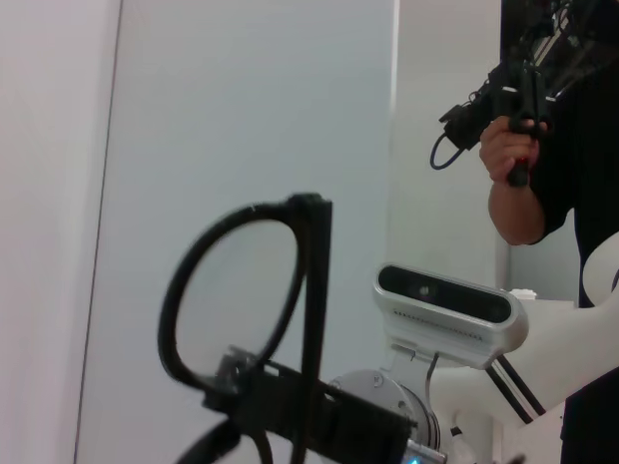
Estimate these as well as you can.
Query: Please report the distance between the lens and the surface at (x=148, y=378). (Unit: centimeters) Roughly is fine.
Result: 80 cm
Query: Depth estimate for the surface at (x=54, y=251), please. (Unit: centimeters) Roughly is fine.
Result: 73 cm
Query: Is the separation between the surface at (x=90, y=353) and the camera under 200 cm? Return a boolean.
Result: true
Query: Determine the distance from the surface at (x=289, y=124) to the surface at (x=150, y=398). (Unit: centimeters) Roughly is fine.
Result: 40 cm
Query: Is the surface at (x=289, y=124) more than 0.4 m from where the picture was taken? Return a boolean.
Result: true
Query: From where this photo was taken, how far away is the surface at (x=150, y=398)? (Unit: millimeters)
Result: 795 mm
